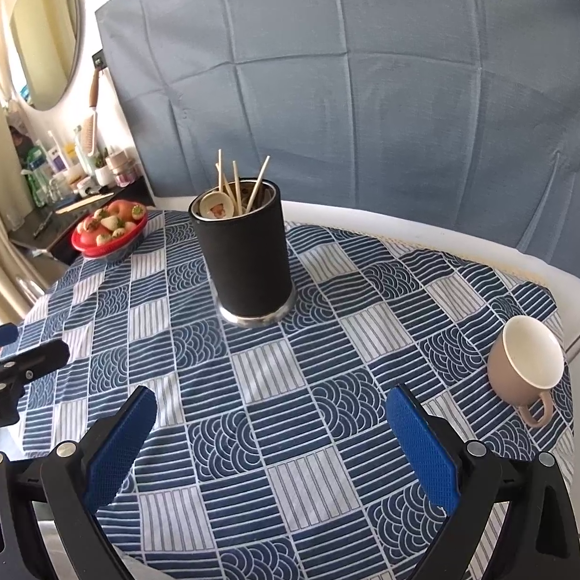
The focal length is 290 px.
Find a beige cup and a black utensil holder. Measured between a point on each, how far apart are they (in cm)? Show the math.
Beige cup: at (509, 369), depth ≈ 22.1 cm
Black utensil holder: at (243, 249), depth ≈ 30.8 cm
Difference in the image plane ≈ 30.5 cm
Depth difference = 30.8 - 22.1 = 8.7 cm
Distance = √(difference in the image plane² + depth difference²) = √(30.5² + 8.7²) = 31.7 cm
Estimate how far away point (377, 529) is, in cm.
20.1
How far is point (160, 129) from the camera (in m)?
0.579
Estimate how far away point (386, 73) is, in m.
0.309
